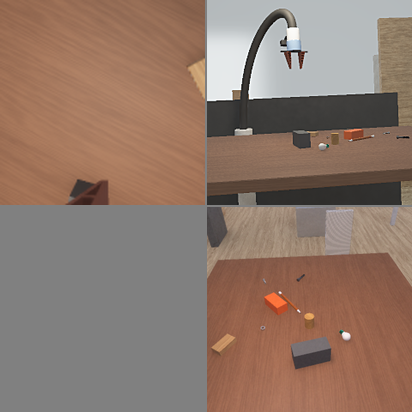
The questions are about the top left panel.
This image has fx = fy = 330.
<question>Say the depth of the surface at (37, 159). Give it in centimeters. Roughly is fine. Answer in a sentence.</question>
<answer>The surface at (37, 159) appears at a camera distance of 44 cm.</answer>
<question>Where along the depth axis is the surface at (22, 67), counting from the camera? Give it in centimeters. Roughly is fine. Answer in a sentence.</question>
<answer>The z-distance from the camera to the surface at (22, 67) is 42 cm.</answer>
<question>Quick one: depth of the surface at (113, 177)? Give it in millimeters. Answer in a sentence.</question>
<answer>The range from the camera to the surface at (113, 177) is 434 mm.</answer>
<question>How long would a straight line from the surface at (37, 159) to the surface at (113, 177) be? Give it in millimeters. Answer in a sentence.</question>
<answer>The distance of the surface at (37, 159) from the surface at (113, 177) is about 107 mm.</answer>
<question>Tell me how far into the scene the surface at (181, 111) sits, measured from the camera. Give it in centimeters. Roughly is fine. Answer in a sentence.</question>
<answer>The surface at (181, 111) appears at a camera distance of 40 cm.</answer>
